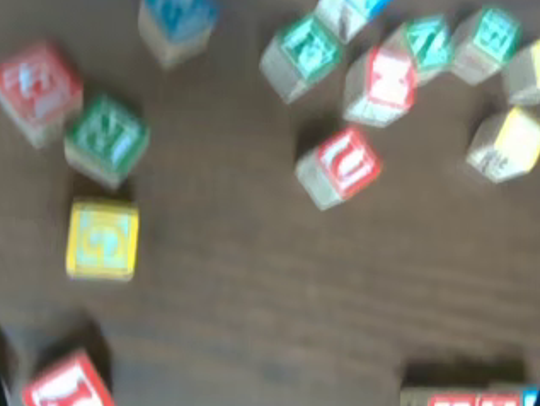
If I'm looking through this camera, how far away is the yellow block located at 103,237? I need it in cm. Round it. ~25 cm
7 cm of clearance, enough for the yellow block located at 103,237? yes
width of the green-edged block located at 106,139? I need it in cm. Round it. ~3 cm
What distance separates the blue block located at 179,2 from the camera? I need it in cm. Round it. ~28 cm
